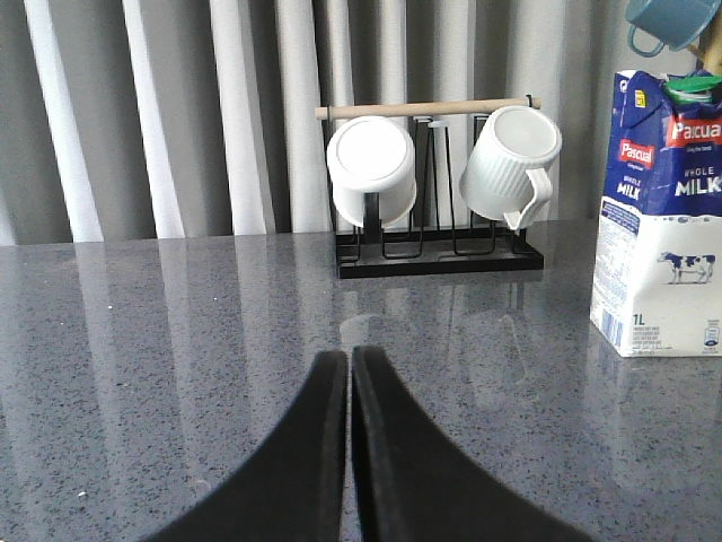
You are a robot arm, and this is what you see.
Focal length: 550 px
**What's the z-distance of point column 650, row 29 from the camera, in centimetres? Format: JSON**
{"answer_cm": 61.9}

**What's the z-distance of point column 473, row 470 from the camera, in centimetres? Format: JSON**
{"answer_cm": 7.1}

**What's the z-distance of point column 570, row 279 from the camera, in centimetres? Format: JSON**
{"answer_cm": 56.6}

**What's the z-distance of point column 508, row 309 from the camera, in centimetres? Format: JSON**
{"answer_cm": 49.9}

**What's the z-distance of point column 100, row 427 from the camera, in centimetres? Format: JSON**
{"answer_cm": 35.2}

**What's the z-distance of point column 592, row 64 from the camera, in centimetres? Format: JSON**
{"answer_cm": 77.6}

